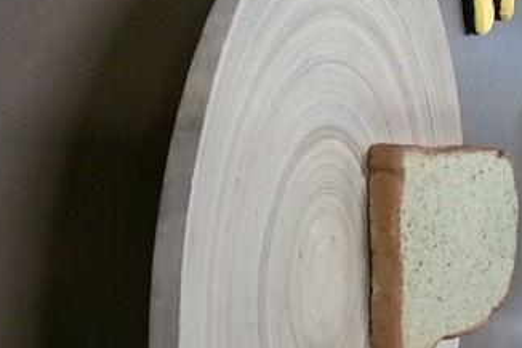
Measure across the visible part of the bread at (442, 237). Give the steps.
Real size ≈ 10.4 cm
Opposite edges: (442, 146), (442, 339)
Size in the image = 339 - 146 = 193 px
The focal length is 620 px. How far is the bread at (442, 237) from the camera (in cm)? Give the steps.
Depth = focal length * real size / size in the image = 620 * 10.4 / 193 = 33.4 cm
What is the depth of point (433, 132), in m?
0.350
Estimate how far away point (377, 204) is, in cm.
30.5
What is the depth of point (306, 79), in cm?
23.0
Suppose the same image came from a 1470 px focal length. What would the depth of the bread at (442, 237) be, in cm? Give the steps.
Depth = focal length * real size / size in the image = 1470 * 10.4 / 193 = 79.2 cm
